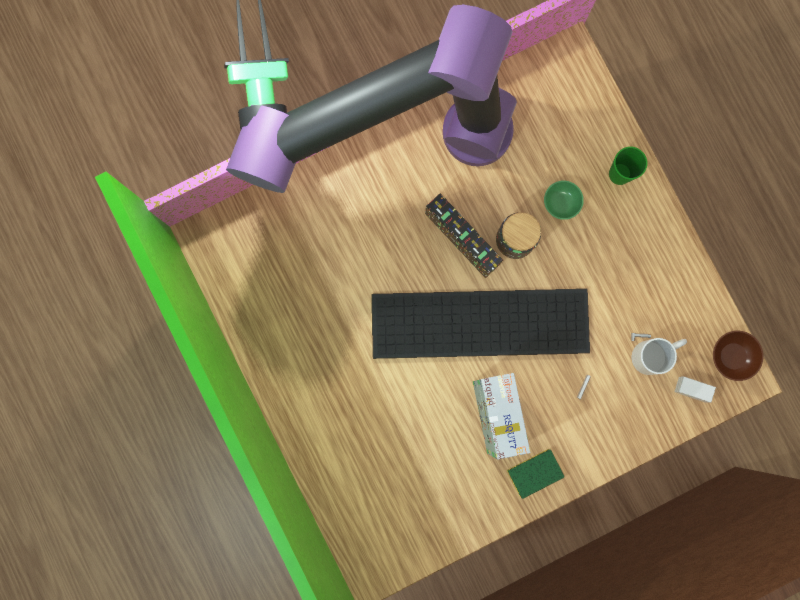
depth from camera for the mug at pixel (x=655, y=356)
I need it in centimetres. 220 centimeters
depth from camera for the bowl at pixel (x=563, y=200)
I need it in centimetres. 223 centimeters
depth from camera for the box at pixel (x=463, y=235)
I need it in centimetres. 213 centimeters
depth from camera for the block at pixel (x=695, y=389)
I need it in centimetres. 216 centimeters
